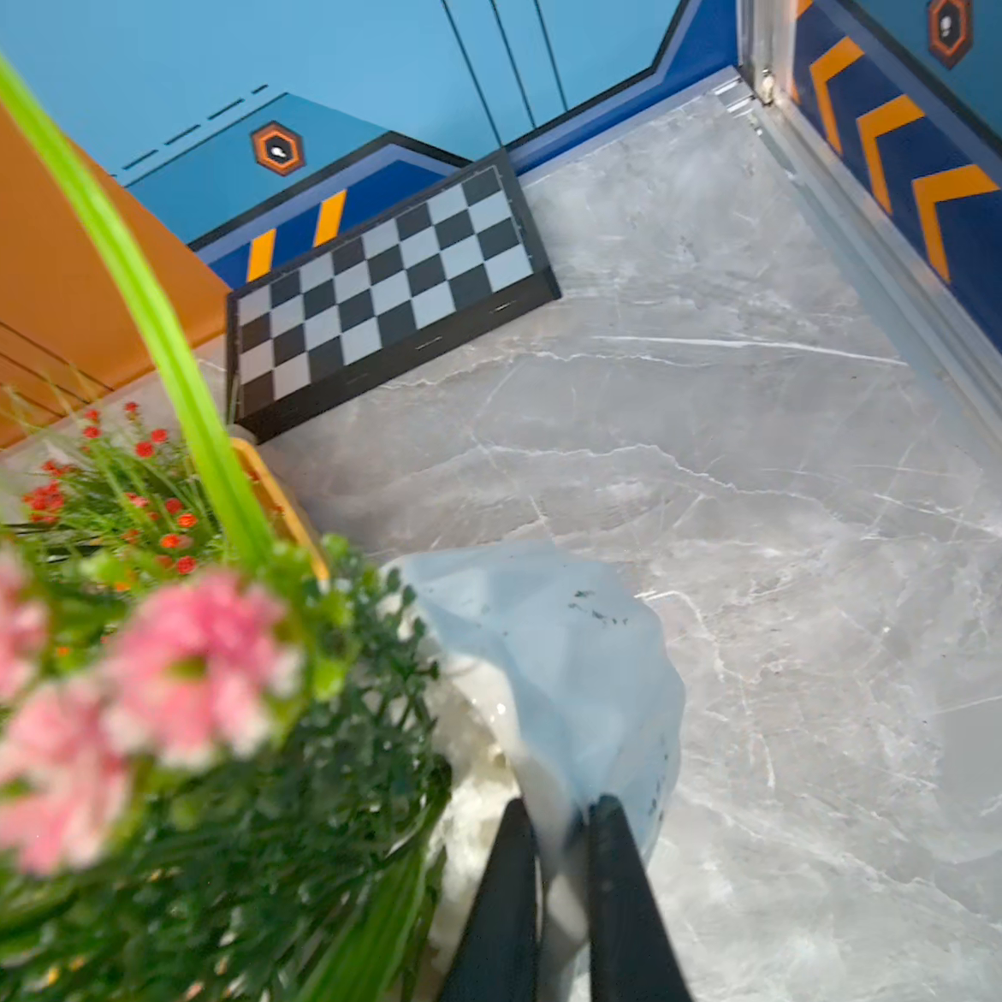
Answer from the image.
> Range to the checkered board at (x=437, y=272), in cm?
Somewhere near 51.1 centimeters.
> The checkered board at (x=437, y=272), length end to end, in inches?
Somewhere around 12.3 inches.
